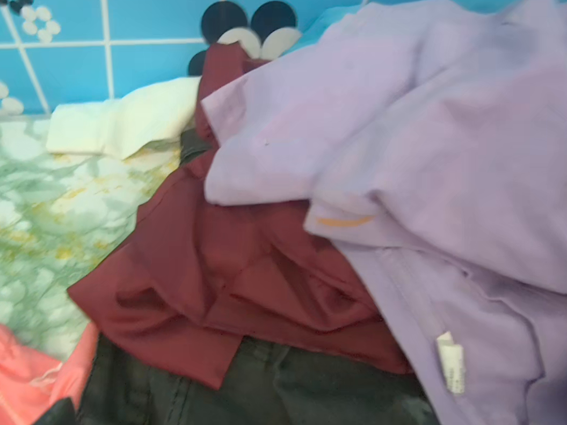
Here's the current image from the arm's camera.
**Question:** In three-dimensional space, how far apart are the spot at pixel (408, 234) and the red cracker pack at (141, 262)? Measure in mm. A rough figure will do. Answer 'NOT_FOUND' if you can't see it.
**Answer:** NOT_FOUND

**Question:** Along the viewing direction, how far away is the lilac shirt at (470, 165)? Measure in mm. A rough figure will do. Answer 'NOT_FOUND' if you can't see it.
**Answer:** 193 mm

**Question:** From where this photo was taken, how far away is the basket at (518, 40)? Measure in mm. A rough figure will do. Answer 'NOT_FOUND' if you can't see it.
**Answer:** NOT_FOUND

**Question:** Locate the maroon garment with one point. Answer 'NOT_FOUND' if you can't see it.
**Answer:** (224, 288)

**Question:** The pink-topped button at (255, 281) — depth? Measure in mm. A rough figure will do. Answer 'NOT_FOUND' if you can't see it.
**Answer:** NOT_FOUND

